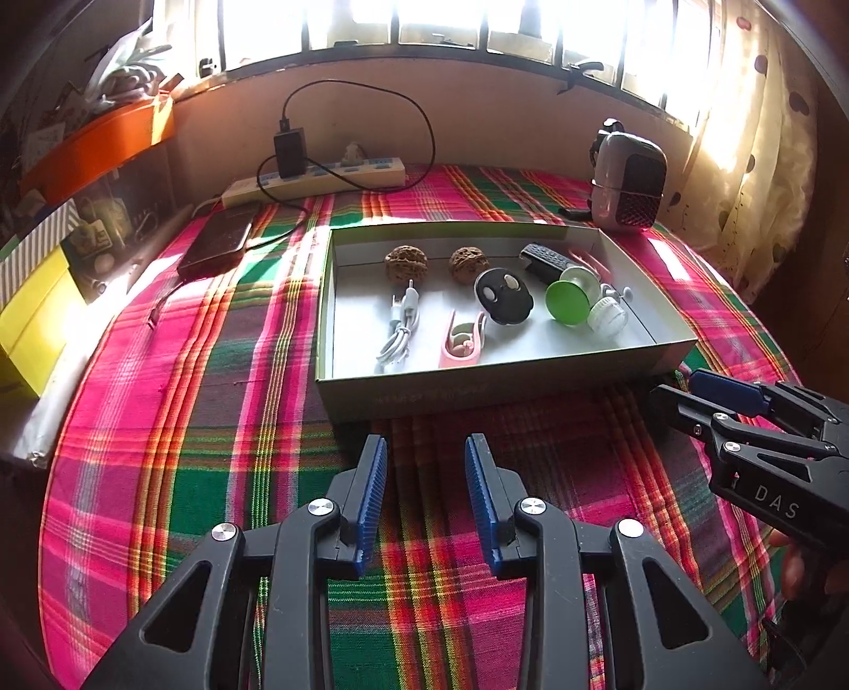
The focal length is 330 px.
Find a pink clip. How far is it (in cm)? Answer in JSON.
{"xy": [461, 348], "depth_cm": 17.8}
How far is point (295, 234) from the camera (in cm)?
29.8
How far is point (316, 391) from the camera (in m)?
0.174
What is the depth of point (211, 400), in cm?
16.6
